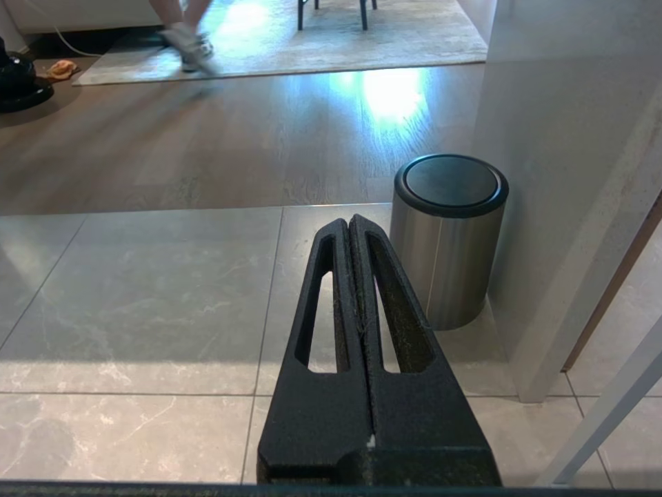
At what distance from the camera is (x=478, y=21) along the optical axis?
232.3 centimetres

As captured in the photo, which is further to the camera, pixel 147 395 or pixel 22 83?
pixel 22 83

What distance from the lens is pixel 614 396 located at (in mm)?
440

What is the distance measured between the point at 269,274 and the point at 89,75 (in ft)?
5.350

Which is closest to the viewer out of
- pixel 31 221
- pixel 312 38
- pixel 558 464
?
pixel 558 464

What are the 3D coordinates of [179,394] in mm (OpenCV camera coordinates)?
(-294, 282, 843)

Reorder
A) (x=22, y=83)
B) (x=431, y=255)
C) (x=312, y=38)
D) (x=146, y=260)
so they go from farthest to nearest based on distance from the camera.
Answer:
(x=312, y=38), (x=22, y=83), (x=146, y=260), (x=431, y=255)

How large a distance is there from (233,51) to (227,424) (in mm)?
1863

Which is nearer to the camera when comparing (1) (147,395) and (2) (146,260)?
(1) (147,395)

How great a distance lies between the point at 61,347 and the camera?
92.8 centimetres

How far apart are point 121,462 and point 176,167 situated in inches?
36.56

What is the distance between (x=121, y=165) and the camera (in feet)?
4.721

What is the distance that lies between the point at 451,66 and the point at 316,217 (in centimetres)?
110.1

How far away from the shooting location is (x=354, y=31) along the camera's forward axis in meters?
2.272

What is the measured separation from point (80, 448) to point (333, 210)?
798mm

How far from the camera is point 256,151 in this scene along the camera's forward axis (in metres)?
1.468

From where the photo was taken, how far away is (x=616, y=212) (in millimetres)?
528

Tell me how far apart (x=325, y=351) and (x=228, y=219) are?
50.4cm

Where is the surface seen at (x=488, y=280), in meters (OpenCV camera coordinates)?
(0.312, 0.065, 0.904)

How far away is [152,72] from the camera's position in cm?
200.8

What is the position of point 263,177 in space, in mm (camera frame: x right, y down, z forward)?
(-213, -217, 1361)

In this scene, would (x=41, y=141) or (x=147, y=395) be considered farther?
(x=41, y=141)

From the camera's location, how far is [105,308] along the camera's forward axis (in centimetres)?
100.1
